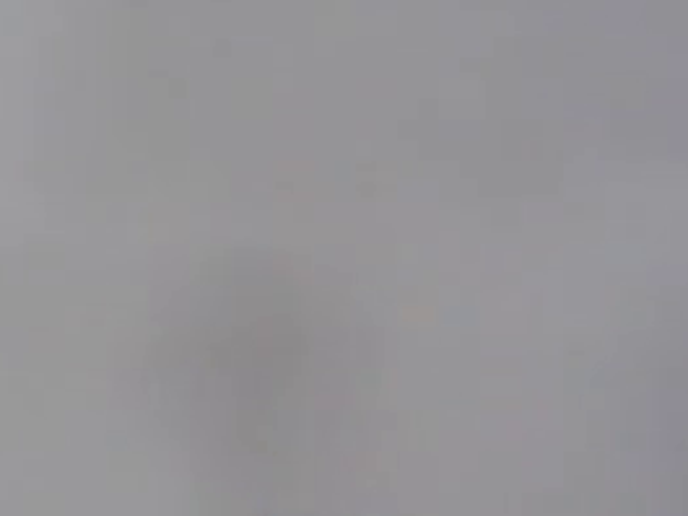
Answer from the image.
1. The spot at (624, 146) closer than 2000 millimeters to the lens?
yes
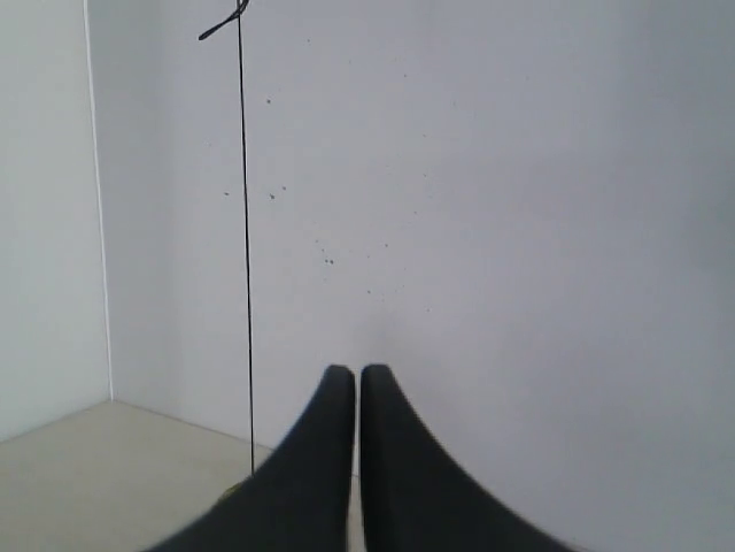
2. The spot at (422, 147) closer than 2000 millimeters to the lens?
yes
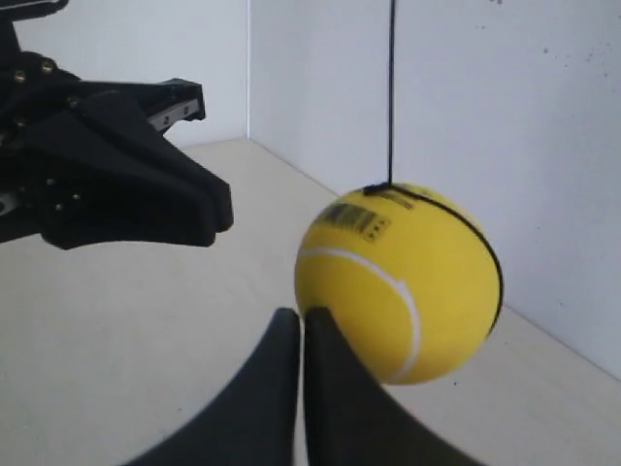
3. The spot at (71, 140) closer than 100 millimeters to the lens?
no
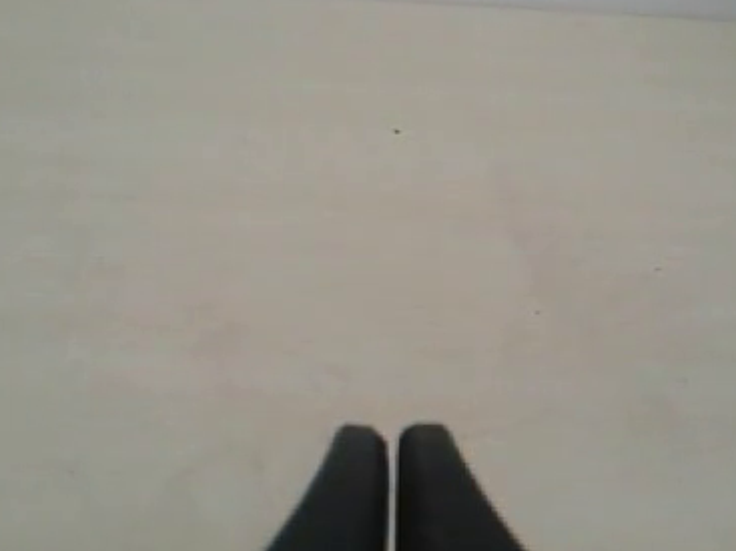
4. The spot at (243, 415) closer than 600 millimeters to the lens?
yes
